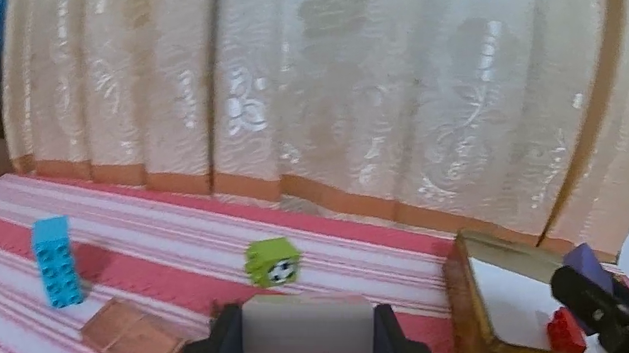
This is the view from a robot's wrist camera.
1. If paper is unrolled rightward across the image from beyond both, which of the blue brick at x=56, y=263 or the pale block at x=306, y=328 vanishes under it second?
the pale block
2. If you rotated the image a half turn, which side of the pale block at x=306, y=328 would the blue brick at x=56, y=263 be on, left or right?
right
